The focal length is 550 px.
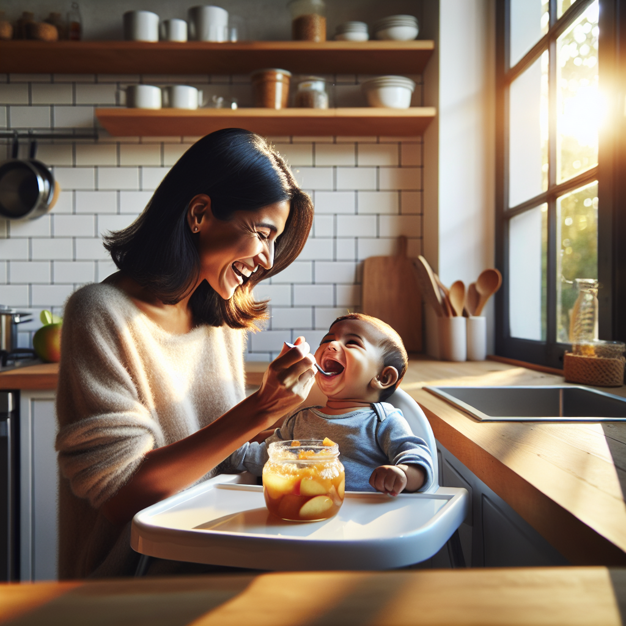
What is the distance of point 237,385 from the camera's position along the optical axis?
1472mm

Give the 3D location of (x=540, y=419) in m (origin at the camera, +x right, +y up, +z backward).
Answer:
(0.49, -0.23, -1.19)

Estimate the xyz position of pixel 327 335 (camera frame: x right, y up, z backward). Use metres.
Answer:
(0.03, -0.05, -1.25)

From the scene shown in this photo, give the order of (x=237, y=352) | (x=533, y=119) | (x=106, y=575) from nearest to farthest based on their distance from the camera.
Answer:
(x=106, y=575) < (x=237, y=352) < (x=533, y=119)

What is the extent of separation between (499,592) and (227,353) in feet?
3.76

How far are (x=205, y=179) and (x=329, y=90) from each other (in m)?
1.71

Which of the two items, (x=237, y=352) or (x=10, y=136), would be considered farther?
(x=10, y=136)

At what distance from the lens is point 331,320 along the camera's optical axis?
9.49 feet

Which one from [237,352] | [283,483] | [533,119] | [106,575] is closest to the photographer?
[283,483]

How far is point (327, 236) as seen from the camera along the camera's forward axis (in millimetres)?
2855

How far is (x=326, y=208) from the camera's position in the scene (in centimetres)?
285

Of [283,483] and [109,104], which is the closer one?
[283,483]

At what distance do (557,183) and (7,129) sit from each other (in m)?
2.62

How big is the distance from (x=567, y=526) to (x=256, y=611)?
0.40m

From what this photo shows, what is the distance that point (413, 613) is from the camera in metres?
0.35

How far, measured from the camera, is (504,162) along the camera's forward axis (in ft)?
8.52

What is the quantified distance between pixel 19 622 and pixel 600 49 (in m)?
2.05

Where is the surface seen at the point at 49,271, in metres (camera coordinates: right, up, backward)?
(-1.35, 0.21, -2.81)

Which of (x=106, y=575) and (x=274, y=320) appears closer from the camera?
(x=106, y=575)

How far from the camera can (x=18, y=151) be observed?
109 inches

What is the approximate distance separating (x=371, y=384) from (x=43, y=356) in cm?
184

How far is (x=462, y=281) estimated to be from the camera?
2.60 m

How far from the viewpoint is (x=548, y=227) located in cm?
219
